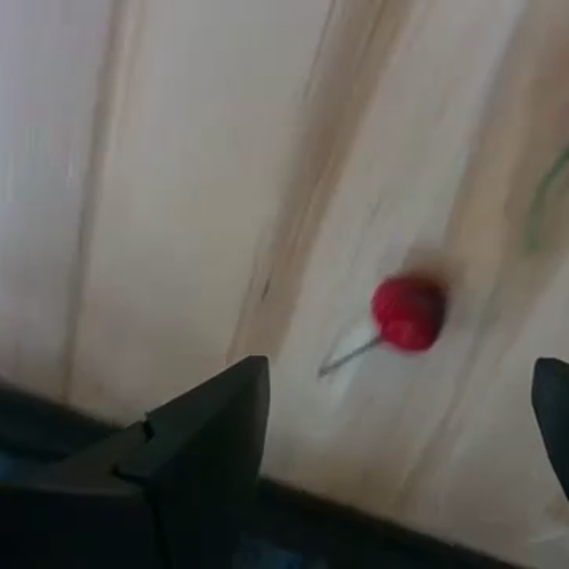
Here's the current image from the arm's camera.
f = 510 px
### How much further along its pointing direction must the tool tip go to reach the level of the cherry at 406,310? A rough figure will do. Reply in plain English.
In the pointing direction, the distance still to close between the jaws and the cherry at 406,310 is 4 centimetres.

